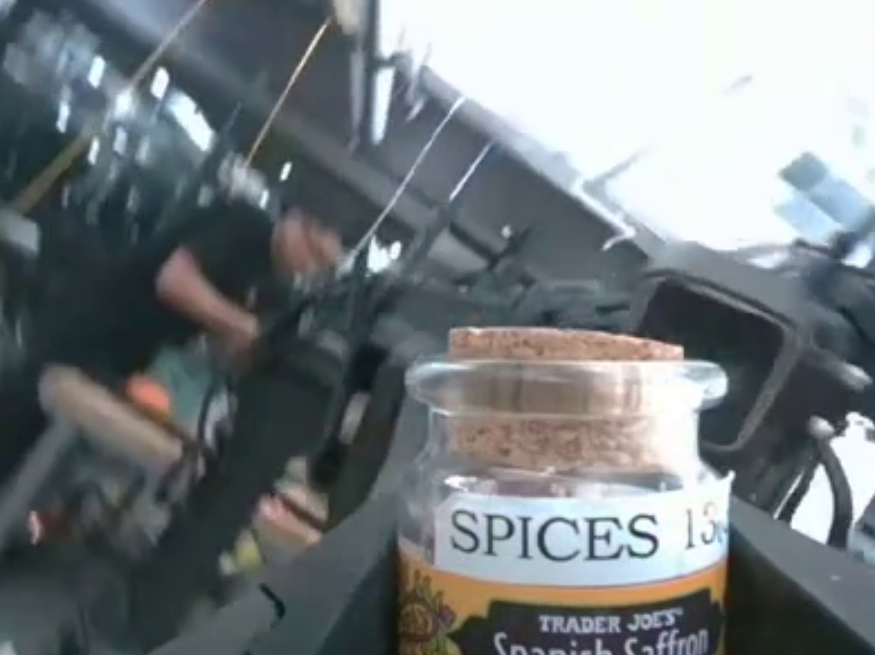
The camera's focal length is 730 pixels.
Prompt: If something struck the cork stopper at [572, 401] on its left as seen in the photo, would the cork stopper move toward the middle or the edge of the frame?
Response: the edge

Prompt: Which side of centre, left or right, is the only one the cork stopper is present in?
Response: right

